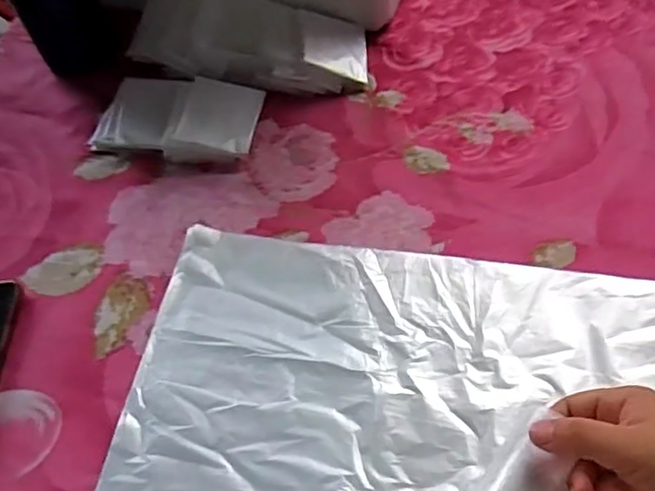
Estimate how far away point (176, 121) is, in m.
0.498
